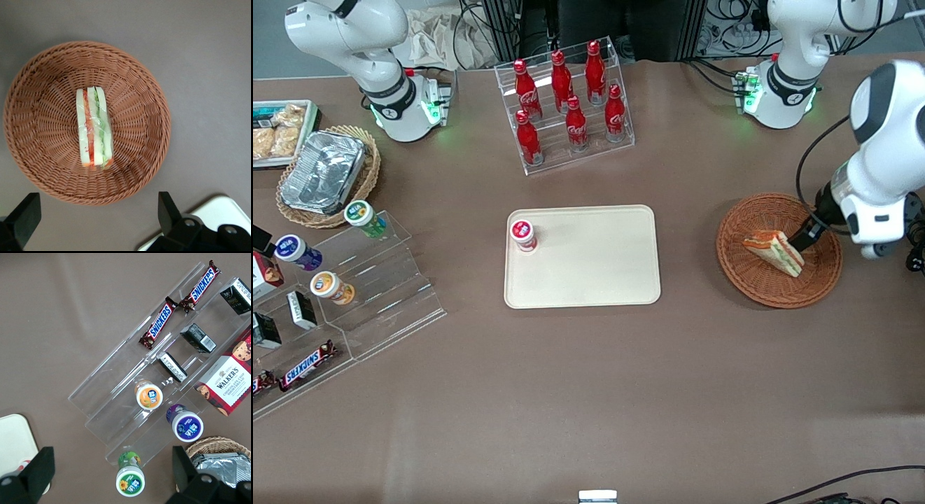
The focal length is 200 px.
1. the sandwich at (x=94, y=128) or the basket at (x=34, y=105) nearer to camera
The sandwich.
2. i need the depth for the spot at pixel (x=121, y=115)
38.2cm.
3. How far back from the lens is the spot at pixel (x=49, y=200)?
44.7cm.
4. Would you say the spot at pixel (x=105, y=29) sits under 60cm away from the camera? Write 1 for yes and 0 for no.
1
